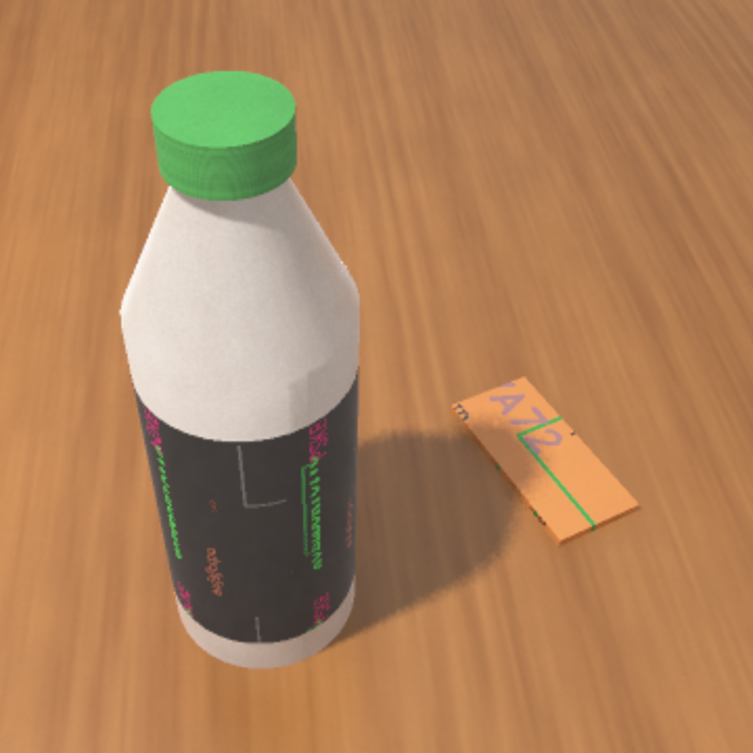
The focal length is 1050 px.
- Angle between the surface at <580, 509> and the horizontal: 0°
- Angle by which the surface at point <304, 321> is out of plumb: 25°
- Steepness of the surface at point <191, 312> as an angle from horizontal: 66°
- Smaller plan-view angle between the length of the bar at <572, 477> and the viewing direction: 30°
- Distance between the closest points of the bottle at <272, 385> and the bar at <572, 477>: 6.6 cm
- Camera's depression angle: 45°
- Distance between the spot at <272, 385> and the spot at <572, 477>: 17.1 cm
